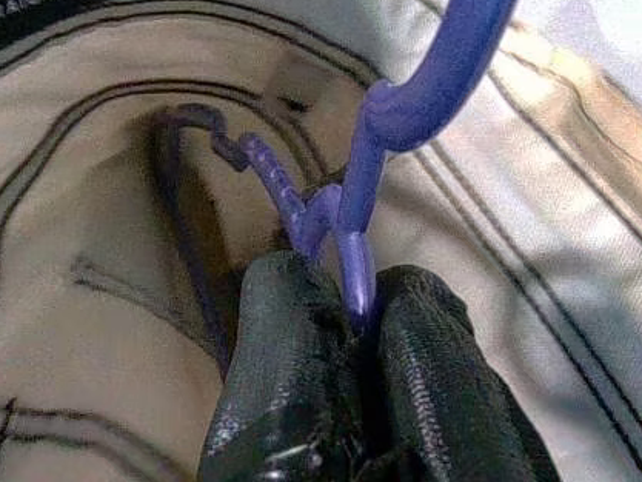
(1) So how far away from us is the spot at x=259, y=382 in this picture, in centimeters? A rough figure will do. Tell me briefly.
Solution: The spot at x=259, y=382 is at a depth of 6cm.
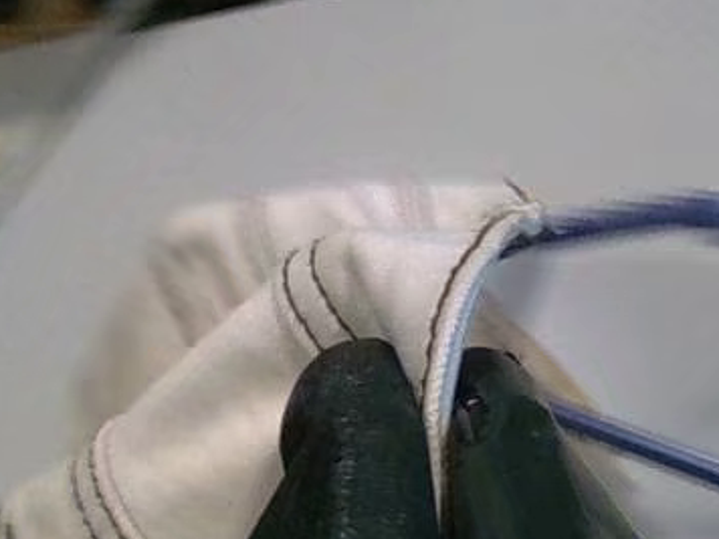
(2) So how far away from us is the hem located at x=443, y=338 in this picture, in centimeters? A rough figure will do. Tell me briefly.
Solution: The hem located at x=443, y=338 is at a depth of 8cm.
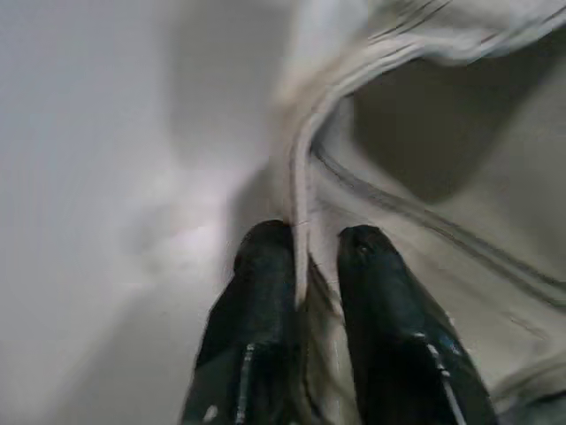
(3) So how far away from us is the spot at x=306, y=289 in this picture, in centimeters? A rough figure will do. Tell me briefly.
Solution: The spot at x=306, y=289 is at a depth of 8cm.
